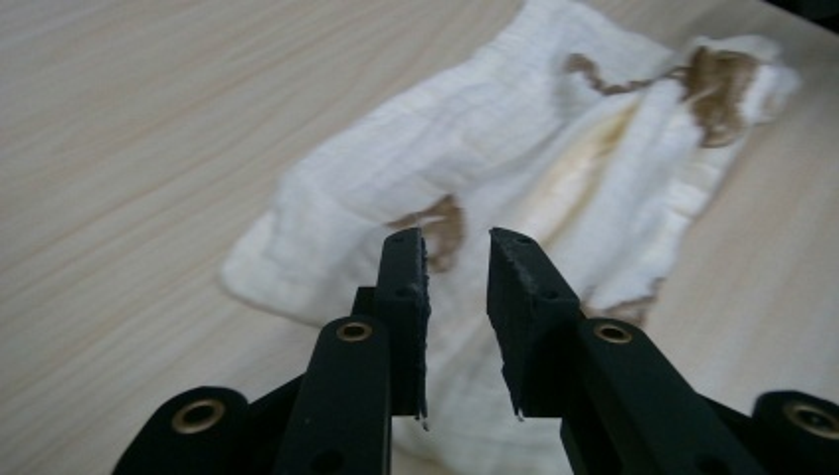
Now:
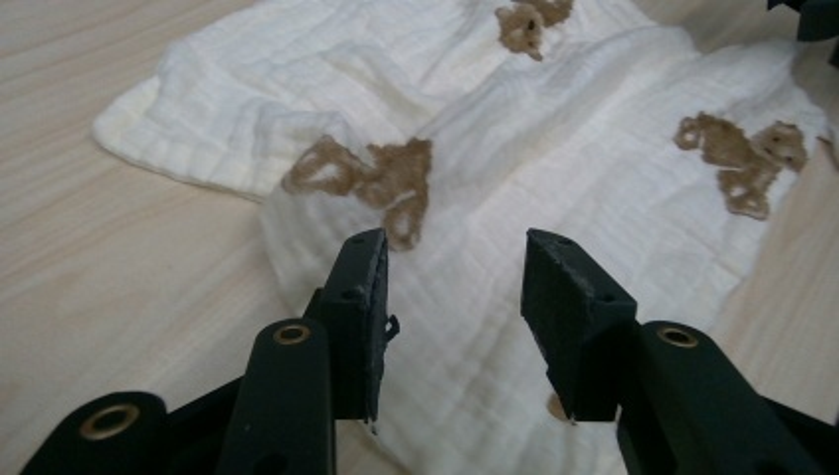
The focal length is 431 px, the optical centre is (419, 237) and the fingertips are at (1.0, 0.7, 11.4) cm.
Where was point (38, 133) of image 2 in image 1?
[172, 280]
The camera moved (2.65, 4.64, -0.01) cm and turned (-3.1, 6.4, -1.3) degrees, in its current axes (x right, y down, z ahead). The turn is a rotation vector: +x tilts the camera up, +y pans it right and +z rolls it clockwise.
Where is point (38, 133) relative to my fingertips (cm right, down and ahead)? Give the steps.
Match in image 1: (172, 280)
Lens distortion: small
Without the rotation = (172, 280) rotated by (3.1, -6.4, 1.3) degrees = (104, 252)
Shift in y = 252 - 133 = 119 px
Pixels from centre = 252 - 237 = 15 px
Depth = (focal length * move down - pixels from centre * move ahead) / shift = (431 * 4.64 - 15 * (-0.01)) / 119 = (1999.84 - (-0.15)) / 119 = 1999.99 / 119 = 16.8 cm
Right of the camera ~ -15.0 cm
Down from the camera ~ -4.1 cm
From the fingertips = (right, down, depth) - fingertips = (-15.0, -4.1, 16.8) - (1.0, 0.7, 11.4) = (-16.0, -4.8, 5.4) cm
Between the fingers? no
